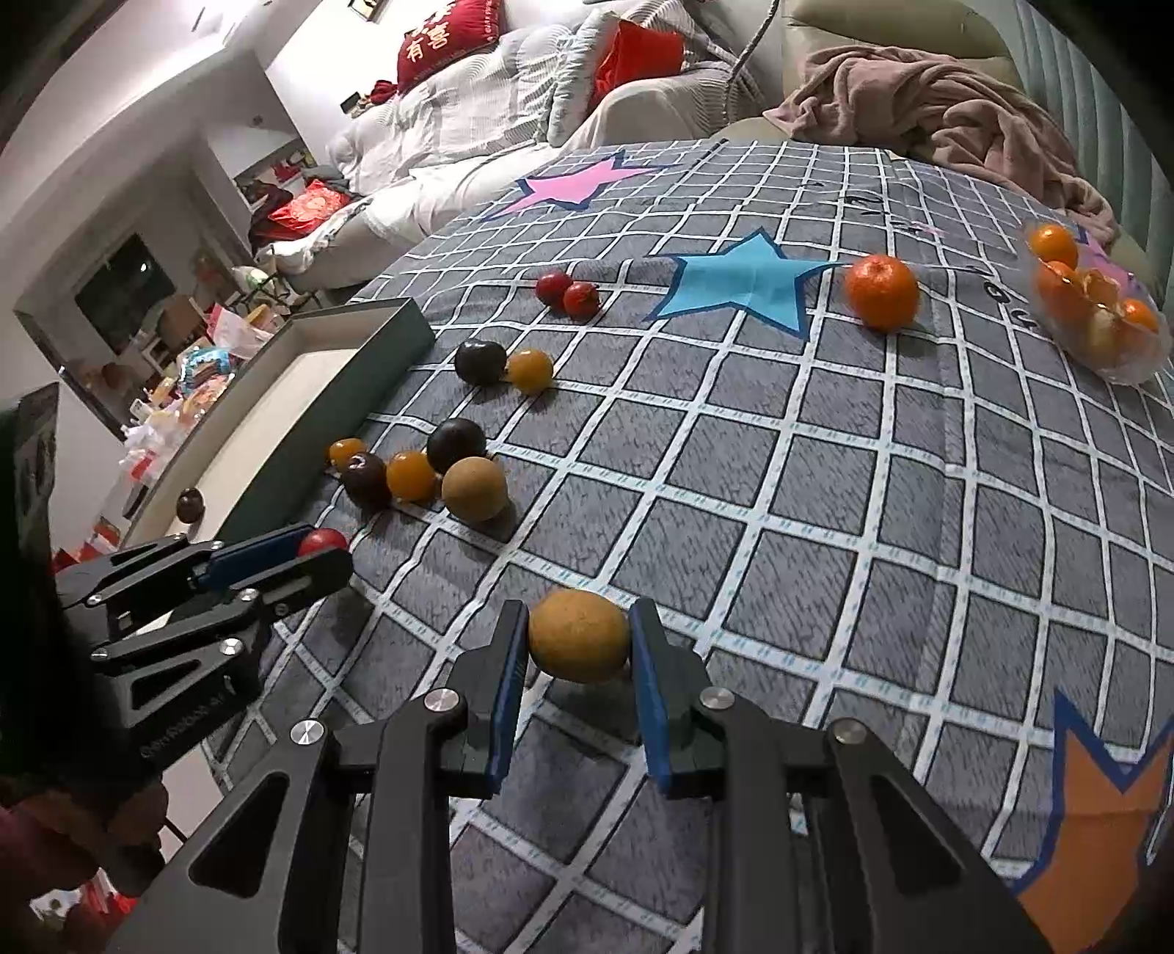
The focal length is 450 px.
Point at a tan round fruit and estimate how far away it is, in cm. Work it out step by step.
Location: (580, 635)
Endpoints: (580, 589), (580, 684)
Span in pixels = 684 − 589 = 95 px
Real span ≈ 2.4 cm
Depth = focal length × real span / span in pixels = 450 × 2.4 / 95 = 11.4 cm
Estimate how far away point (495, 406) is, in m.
0.22
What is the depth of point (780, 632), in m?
0.12
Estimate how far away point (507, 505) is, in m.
0.18
